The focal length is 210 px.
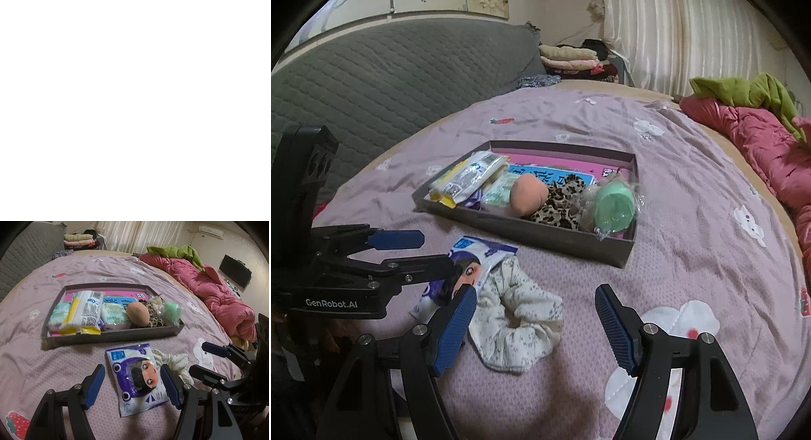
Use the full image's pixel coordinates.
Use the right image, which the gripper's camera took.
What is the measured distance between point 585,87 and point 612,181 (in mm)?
1196

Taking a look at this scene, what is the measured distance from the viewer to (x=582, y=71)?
1370mm

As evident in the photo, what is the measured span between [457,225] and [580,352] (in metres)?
0.197

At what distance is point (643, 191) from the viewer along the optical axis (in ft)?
0.918

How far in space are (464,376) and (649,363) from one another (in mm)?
143

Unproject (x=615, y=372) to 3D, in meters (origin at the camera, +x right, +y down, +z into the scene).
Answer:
(0.061, 0.110, 0.129)

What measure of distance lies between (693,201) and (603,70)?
1818 mm

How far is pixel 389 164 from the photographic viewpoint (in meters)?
0.413

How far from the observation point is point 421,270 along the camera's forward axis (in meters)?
0.120

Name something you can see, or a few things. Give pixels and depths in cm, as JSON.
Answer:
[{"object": "shallow dark box", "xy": [541, 233], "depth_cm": 20.4}, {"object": "grey headboard", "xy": [389, 84], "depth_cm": 46.5}, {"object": "leopard scrunchie", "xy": [561, 203], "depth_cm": 22.0}, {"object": "cream floral scrunchie", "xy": [517, 321], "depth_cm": 15.7}]

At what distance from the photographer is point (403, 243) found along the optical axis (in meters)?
0.174

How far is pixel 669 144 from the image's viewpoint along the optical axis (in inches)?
15.45

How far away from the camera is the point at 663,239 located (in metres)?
0.215

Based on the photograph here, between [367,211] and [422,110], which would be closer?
[367,211]

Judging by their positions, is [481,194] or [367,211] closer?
[481,194]

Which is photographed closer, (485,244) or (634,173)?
(485,244)

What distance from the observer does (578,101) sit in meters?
0.651

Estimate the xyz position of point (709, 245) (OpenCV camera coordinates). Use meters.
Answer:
(0.220, 0.017, 0.198)
